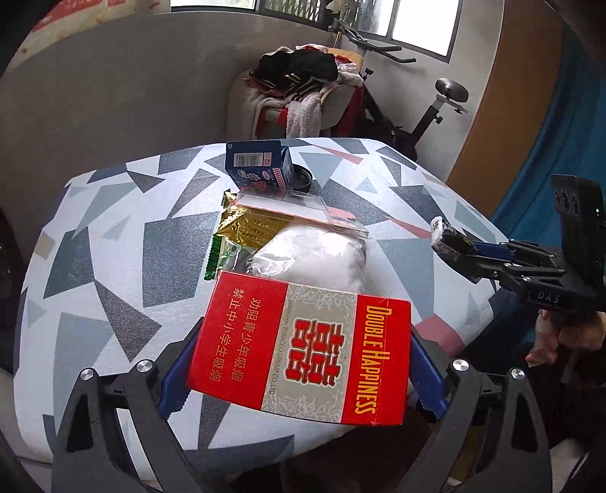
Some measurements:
Input: Depth estimate for the red cigarette carton near (303, 353), please. Report lengths in centimetres.
Output: 8.6 cm.
Input: Checking: how far is pixel (303, 181) from my camera right now? Report lengths in centimetres.
Output: Roughly 39.6 cm.
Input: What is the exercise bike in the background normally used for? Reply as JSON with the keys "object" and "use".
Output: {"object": "exercise bike", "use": "pedalling in place for fitness"}
Input: how far away is the worktop near (114, 247) from the camera in this shot
Report lengths in centimetres.
Output: Its depth is about 25.1 cm.
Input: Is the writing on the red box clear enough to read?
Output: Yes, the large lettering on the red box is clear enough to read.
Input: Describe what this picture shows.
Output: A gripper holds a red and grey Double Happiness box over a table with a geometric-patterned cover and a few packaged items, while another gripper is at the right and a pile of clothes and an exercise bike are behind.
